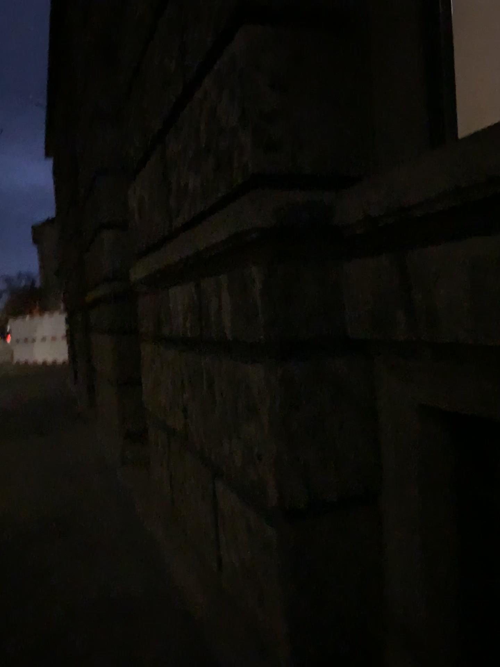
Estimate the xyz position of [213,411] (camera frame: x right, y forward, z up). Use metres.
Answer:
(-0.14, 2.16, -0.33)

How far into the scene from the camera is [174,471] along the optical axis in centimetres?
296

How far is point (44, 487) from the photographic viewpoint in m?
4.73

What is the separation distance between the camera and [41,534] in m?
3.66

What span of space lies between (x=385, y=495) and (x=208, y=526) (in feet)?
3.07

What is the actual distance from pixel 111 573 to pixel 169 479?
1.97 feet

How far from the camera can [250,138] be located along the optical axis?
5.46 feet

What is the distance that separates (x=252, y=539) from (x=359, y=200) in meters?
1.16

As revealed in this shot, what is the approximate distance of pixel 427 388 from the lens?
154 centimetres

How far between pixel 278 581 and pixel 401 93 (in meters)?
1.60

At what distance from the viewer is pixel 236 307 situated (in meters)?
1.94

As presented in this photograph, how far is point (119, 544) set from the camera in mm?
3465

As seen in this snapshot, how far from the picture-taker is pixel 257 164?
1678 millimetres

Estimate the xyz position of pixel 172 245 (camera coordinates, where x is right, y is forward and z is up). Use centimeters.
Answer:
(-35, 251, 37)

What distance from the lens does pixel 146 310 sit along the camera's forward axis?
3535 millimetres

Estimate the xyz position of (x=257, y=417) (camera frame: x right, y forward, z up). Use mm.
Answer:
(28, 1740, -283)

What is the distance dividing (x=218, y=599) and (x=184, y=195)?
1.75m
